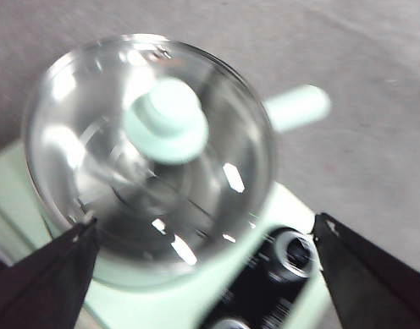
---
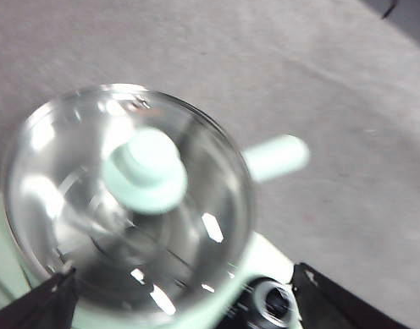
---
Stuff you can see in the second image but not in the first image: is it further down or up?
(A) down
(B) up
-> B
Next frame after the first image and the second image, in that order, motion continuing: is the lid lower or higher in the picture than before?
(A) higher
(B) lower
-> B
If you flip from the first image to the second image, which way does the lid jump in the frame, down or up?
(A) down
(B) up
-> A
